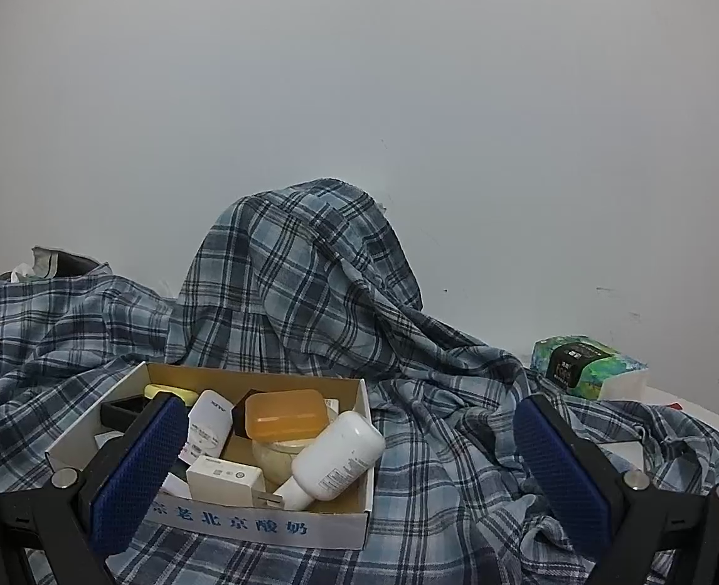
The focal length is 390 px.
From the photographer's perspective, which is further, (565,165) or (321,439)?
(565,165)

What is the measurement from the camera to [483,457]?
11.42 inches

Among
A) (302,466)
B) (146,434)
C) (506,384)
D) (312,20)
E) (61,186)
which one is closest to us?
(146,434)

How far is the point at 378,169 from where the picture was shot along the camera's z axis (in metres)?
0.50

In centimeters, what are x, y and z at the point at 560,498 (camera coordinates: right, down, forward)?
(4.8, 4.9, 7.3)

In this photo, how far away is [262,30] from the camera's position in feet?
1.54

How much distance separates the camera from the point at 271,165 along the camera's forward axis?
51.7 centimetres

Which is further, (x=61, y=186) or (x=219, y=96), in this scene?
(x=61, y=186)

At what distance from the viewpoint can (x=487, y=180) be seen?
49.0cm

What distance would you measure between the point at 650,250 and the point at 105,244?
0.91 metres

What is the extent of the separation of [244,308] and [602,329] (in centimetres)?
51.7

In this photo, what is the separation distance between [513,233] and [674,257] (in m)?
0.30

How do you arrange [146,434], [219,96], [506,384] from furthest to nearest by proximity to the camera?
[219,96] > [506,384] > [146,434]

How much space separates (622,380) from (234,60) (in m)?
0.67

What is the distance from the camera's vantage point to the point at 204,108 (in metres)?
0.51

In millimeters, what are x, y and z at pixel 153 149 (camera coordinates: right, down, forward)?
(-332, -230, 528)

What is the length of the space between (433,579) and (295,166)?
49.9 cm

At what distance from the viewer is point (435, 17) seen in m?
0.44

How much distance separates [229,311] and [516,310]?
1.271ft

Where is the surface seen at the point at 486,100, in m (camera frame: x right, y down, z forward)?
(0.176, -0.262, 0.463)

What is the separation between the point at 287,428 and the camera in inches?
10.02

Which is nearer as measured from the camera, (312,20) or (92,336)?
(92,336)

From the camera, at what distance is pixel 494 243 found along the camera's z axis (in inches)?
20.00
